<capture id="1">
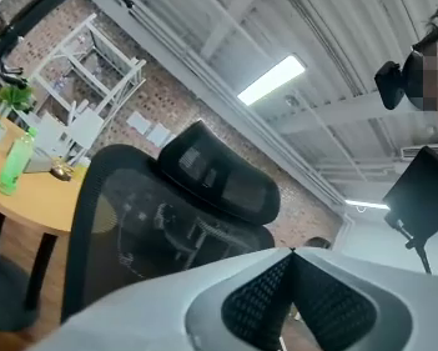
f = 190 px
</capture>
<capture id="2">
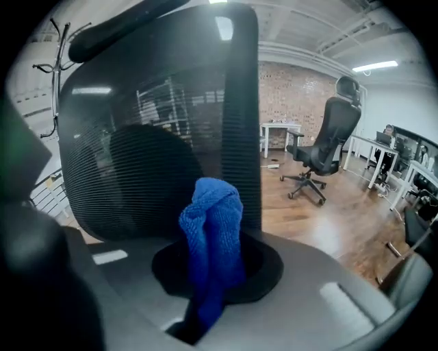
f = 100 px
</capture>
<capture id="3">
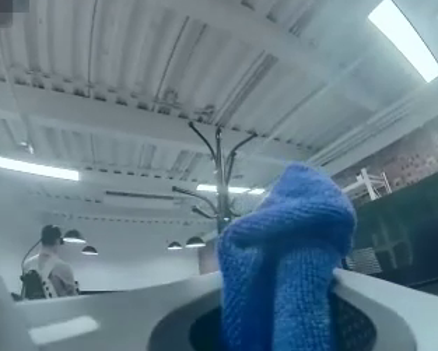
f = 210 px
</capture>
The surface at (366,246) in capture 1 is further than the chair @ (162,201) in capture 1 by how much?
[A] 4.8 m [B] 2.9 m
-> B
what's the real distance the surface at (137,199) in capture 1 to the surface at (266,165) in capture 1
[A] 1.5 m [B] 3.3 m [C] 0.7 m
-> B
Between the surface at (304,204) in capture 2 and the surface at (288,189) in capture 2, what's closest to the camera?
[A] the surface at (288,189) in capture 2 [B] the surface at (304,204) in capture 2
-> B
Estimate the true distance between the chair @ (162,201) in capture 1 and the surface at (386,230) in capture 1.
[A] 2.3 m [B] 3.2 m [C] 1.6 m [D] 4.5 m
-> D
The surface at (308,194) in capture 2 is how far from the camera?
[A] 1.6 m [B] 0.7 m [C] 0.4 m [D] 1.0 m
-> D
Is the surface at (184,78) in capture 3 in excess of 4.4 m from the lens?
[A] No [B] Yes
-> A
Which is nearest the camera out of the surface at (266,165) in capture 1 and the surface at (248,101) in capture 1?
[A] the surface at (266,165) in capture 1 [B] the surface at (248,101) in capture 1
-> B
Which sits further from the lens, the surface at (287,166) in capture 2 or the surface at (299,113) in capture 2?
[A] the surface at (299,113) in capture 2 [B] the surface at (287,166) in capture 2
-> A
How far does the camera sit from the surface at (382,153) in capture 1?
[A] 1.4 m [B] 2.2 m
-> B
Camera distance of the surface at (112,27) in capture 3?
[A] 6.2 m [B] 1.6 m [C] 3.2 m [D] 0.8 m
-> B
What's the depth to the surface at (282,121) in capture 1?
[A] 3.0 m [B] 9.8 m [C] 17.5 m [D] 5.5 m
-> A
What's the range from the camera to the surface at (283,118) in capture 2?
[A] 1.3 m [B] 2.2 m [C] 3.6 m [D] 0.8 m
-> B
